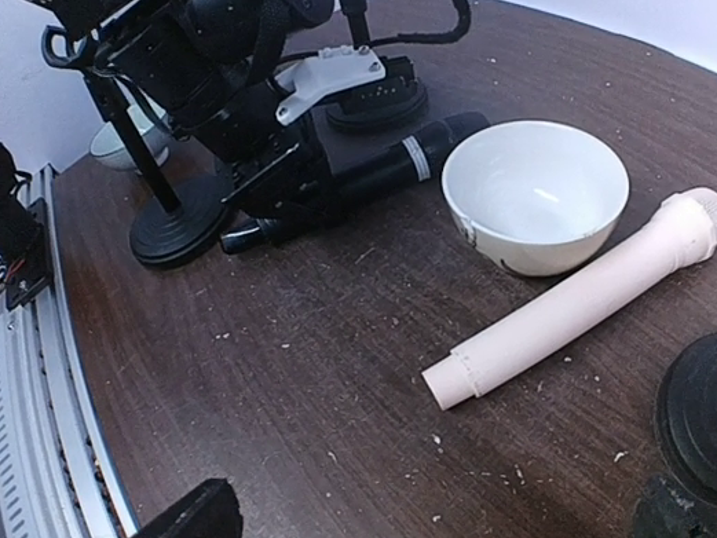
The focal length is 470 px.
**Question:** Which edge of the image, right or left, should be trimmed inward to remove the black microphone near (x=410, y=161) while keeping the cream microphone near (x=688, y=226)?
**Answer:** left

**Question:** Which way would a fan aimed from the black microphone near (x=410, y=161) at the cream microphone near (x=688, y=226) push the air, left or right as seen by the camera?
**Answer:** right

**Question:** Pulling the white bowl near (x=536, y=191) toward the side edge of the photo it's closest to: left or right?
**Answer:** right

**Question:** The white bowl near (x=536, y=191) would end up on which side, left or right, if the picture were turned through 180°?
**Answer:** left

